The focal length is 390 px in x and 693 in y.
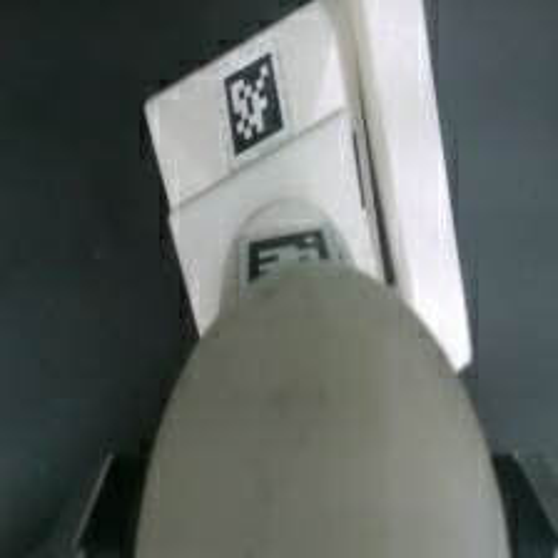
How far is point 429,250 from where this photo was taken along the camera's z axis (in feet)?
0.533

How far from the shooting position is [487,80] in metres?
0.181

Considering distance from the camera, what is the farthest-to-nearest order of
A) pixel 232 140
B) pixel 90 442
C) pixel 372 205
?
pixel 90 442, pixel 372 205, pixel 232 140

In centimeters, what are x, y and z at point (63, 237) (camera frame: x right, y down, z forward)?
(-10.0, -0.9, 18.1)

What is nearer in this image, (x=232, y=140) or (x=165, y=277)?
(x=232, y=140)

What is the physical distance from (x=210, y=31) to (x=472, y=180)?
129 mm

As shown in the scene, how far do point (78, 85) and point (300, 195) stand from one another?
108 millimetres

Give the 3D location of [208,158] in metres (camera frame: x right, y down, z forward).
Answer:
(-0.031, -0.027, 0.162)

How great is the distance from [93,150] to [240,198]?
9.1 centimetres

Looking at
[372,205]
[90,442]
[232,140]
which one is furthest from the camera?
[90,442]

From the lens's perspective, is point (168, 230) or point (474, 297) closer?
point (168, 230)

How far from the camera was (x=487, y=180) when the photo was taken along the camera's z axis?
0.192 metres

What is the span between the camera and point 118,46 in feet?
0.544

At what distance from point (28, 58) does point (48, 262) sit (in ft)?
0.168

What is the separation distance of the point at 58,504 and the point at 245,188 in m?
0.165

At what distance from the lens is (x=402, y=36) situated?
0.471 feet

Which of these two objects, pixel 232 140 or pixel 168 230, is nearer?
pixel 232 140

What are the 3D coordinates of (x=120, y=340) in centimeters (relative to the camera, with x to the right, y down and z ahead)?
(-8.0, 1.8, 19.4)

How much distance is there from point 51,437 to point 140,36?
0.407 ft

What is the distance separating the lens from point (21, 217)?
178 millimetres

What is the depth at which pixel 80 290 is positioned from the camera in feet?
0.613

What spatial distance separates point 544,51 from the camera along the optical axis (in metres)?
0.180

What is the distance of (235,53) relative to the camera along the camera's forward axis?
0.533ft
